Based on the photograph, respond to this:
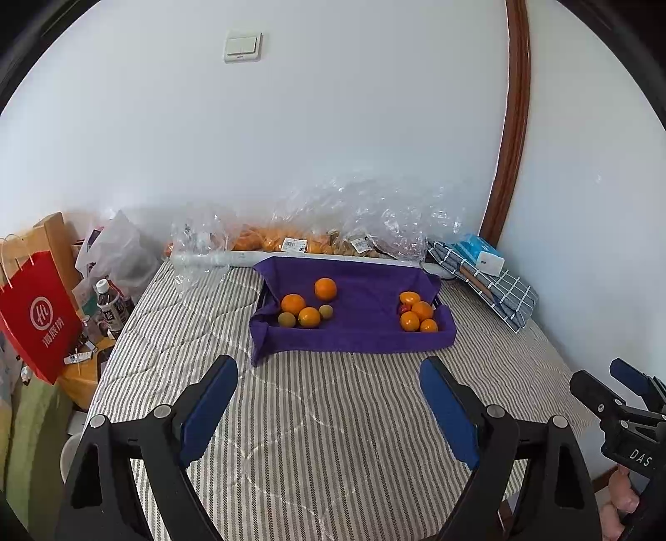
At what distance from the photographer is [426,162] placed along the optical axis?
614 mm

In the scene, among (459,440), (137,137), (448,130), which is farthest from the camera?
(448,130)

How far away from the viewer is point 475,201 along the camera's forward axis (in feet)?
2.295

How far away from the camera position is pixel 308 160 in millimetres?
579

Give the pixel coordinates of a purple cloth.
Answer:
(357, 328)

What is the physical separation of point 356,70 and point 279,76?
0.187 meters

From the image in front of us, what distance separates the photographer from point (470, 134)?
571 millimetres

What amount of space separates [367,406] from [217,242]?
403mm

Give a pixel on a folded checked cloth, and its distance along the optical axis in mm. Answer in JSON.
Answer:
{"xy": [495, 286], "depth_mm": 479}

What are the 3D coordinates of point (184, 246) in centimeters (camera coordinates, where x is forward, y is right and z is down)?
(45.9, -29.6, -8.4)

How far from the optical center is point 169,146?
1.593 feet

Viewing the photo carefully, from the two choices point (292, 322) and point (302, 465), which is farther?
point (292, 322)

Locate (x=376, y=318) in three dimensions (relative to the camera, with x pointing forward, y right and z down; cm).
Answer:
(44.2, 8.3, 5.3)

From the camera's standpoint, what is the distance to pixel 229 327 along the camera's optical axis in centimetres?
39.4

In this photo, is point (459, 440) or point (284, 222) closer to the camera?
point (459, 440)

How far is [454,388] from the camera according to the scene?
8.6 cm

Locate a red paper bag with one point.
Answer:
(37, 320)

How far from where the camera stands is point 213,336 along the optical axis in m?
0.373

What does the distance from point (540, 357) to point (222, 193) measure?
33.21 inches

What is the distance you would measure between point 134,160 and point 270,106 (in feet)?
1.308
